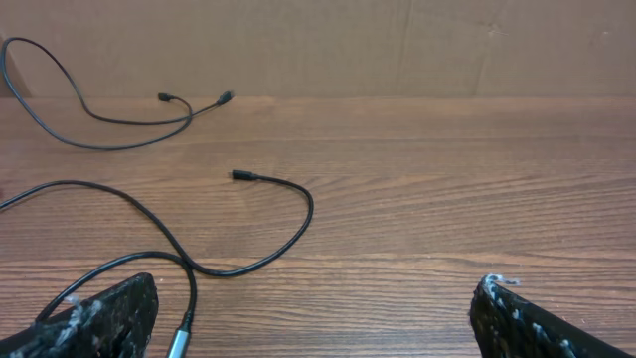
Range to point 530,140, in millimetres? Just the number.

465

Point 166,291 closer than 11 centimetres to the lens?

No

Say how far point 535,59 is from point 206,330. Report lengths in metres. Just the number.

0.665

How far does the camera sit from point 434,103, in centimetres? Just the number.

57.2

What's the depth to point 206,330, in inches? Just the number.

9.2

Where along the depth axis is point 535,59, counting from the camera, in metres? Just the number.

0.573

